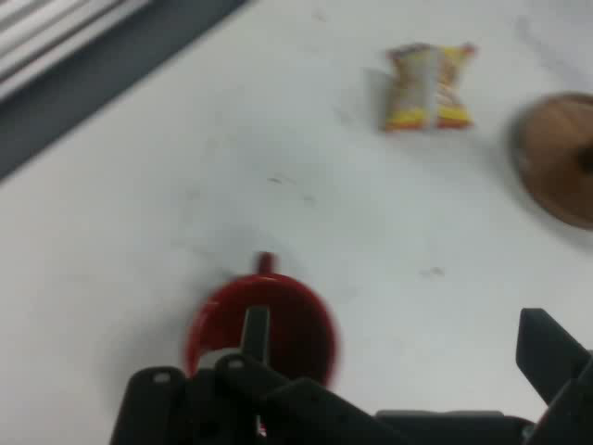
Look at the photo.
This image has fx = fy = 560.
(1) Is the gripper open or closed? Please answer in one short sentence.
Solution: The gripper is open, as its fingers are spread apart.
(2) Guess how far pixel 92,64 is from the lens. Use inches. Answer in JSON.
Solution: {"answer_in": 19.8}
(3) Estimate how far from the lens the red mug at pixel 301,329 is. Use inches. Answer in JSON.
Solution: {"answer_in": 16.9}
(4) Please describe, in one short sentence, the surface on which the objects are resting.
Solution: The objects are resting on a white surface with a few small dark marks.
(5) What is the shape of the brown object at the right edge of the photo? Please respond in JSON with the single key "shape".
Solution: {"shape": "round"}
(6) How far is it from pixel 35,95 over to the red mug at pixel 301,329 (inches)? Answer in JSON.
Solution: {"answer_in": 11.8}
